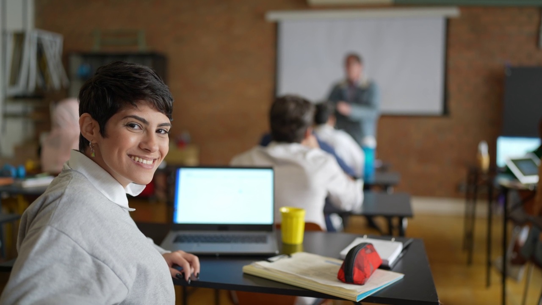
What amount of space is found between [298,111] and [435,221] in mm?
3825

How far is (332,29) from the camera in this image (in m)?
6.23

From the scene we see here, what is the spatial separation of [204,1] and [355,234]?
18.2ft

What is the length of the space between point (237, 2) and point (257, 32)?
0.50 metres

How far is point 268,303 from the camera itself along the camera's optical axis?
5.77 feet

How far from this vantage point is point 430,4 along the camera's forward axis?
5.96 metres

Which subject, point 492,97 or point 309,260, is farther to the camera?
point 492,97

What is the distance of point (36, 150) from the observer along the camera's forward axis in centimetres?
652

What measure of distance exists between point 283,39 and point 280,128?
431 centimetres

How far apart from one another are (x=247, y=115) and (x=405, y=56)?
7.29 feet

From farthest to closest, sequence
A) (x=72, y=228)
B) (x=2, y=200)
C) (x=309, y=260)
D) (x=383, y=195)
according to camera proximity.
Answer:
(x=2, y=200), (x=383, y=195), (x=309, y=260), (x=72, y=228)

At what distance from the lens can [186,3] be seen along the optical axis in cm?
668

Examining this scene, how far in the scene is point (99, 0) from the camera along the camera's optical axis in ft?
22.7

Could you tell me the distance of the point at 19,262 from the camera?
77 centimetres

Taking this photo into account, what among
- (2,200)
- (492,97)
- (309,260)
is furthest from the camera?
(492,97)

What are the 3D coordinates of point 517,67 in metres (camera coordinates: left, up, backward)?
(-2.94, 1.02, -5.67)

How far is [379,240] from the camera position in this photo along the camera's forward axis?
5.27 feet

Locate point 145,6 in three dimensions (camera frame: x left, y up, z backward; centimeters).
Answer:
(180, 209, -680)

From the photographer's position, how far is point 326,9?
6.25 m

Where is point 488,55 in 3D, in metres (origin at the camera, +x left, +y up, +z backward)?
(-2.69, 1.20, -5.87)

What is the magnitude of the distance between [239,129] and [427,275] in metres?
5.41

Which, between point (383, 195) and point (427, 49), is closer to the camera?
point (383, 195)

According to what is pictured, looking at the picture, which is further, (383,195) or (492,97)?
(492,97)
